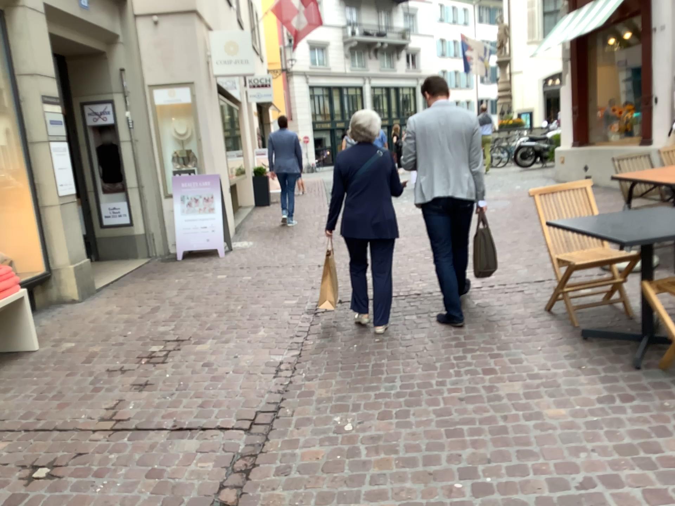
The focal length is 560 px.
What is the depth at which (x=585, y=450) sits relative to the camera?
2391mm

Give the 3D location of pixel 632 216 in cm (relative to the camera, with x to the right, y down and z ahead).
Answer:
(164, -20, 303)

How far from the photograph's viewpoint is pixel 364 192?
12.6ft

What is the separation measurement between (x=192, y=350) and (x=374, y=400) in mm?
1624

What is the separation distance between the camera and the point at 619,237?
2.79m

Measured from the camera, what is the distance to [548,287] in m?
4.57

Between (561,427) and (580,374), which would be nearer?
(561,427)

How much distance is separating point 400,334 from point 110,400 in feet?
6.44

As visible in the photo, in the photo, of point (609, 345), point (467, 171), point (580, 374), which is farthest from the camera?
point (467, 171)

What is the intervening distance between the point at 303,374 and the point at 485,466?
1.45 m

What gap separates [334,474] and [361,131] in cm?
222

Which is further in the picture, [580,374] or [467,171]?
[467,171]

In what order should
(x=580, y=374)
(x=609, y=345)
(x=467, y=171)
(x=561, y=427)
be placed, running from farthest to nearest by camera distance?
(x=467, y=171)
(x=609, y=345)
(x=580, y=374)
(x=561, y=427)

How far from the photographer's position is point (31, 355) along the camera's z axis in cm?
416

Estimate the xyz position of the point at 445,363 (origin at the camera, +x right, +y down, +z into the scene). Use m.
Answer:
(0.70, 0.68, 3.44)

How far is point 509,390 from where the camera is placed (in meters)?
3.00

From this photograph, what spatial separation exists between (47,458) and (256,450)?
3.48 feet

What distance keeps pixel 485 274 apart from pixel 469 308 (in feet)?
1.12

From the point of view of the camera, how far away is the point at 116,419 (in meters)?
3.15

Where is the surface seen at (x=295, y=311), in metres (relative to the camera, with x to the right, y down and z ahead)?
(-0.32, 0.50, 4.86)

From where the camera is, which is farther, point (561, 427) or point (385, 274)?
point (385, 274)

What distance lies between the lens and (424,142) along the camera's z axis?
3857 millimetres

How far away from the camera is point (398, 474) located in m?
2.42
